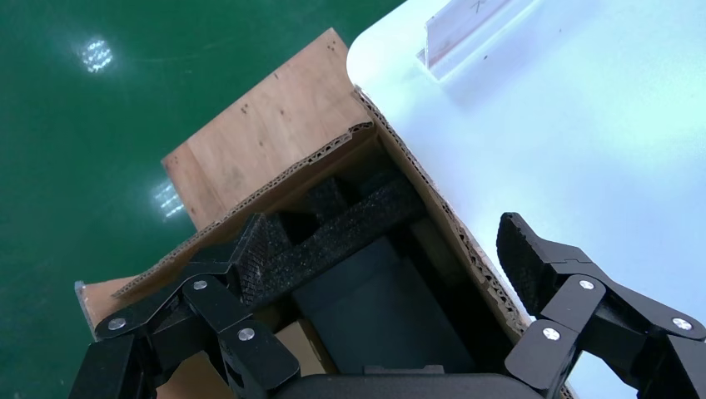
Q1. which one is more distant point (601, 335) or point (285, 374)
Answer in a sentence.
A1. Between point (601, 335) and point (285, 374), the object deeper in the scene is point (601, 335).

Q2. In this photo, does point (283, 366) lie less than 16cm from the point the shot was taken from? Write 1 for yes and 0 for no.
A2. 1

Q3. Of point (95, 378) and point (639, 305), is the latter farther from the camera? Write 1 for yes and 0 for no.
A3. 1

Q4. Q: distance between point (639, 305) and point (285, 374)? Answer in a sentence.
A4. From point (639, 305) to point (285, 374) it is 9.5cm.

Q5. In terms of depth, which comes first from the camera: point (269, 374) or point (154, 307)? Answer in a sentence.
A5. When point (269, 374) and point (154, 307) are compared by distance to the camera, the closer is point (269, 374).

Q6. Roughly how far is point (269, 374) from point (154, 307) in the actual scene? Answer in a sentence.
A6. Between point (269, 374) and point (154, 307), the distance is 4.5cm.

